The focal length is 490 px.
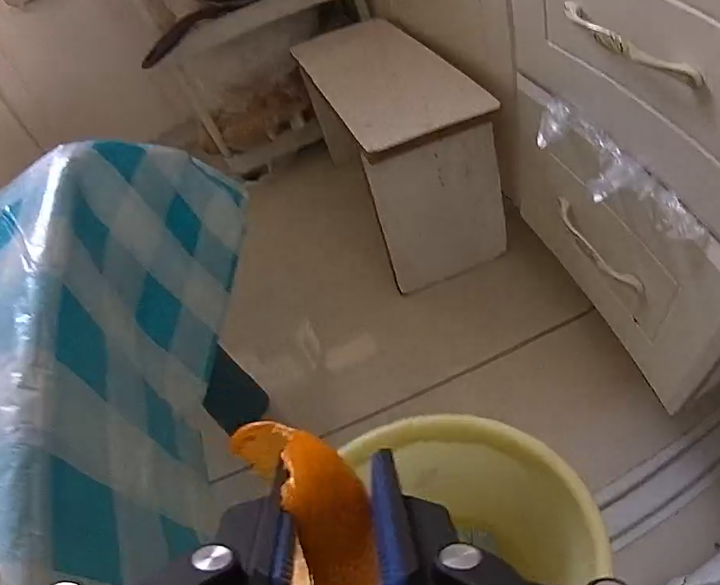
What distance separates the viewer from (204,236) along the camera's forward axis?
514mm

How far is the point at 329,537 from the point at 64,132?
114.3 centimetres

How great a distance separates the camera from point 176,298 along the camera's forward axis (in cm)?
44.2

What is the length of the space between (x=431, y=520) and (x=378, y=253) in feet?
2.251

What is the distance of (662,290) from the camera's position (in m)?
0.376

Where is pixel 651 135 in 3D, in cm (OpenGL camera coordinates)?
(22.7, 12.9, -31.6)

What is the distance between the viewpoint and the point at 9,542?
0.448ft

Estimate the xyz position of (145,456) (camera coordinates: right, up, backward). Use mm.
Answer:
(-142, -105, -284)

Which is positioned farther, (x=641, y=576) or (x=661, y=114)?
(x=641, y=576)

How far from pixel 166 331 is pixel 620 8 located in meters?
0.465

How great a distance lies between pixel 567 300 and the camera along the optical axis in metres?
0.636

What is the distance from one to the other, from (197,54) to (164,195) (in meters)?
0.457

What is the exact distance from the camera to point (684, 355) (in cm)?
37.5

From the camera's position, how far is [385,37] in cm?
68.1

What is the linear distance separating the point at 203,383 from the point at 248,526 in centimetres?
40.0

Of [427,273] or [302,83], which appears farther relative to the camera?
[302,83]

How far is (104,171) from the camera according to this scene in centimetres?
36.3

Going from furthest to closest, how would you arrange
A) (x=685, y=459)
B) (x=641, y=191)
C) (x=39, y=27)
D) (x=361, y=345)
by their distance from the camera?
(x=39, y=27) > (x=361, y=345) > (x=685, y=459) > (x=641, y=191)

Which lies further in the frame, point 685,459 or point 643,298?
point 685,459

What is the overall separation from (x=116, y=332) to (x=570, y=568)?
1.168ft

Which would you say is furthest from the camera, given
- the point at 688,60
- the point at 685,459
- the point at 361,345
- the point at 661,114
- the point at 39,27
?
the point at 39,27

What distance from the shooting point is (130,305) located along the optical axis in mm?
369

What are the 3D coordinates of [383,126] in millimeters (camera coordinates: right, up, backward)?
(28, 188, -525)
